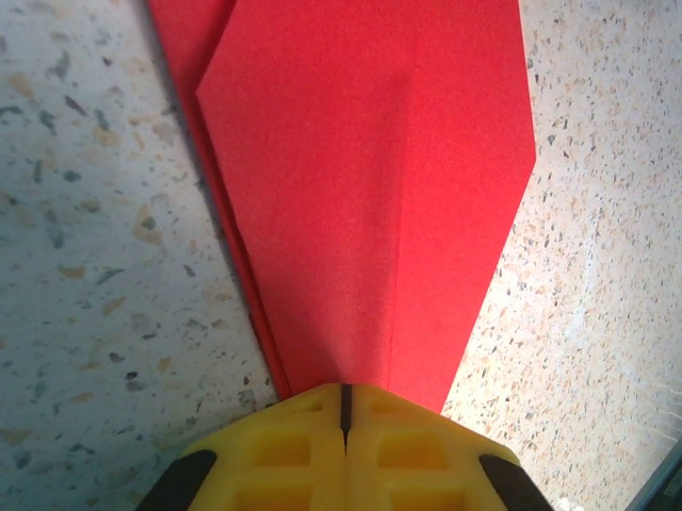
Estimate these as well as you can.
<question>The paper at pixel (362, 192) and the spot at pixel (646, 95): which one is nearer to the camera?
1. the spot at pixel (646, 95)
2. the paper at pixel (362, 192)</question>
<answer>2</answer>
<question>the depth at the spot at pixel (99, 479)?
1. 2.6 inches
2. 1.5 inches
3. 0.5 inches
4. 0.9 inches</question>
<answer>1</answer>
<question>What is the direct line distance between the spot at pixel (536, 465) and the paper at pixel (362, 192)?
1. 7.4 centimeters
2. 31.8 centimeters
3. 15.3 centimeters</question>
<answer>3</answer>
